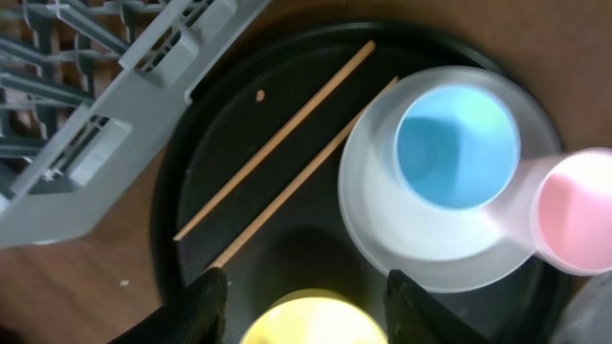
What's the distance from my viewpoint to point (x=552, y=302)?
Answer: 27.0 cm
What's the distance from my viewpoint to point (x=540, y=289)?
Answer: 27.7 cm
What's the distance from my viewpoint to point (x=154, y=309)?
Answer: 28.1 cm
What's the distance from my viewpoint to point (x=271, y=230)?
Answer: 27.7 cm
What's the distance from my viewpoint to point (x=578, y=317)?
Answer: 28.0 cm
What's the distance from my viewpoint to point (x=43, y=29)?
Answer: 25.6 cm
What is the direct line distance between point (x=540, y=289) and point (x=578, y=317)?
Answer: 4.5 cm
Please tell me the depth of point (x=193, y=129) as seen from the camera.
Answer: 26.1 cm
